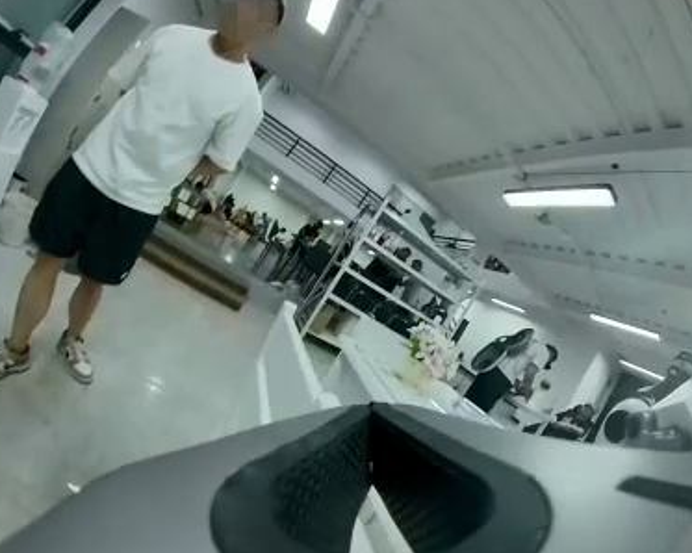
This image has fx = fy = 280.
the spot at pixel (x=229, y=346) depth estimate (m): 2.1
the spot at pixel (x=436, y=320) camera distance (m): 3.9
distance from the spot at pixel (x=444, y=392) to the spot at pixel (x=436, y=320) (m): 3.0
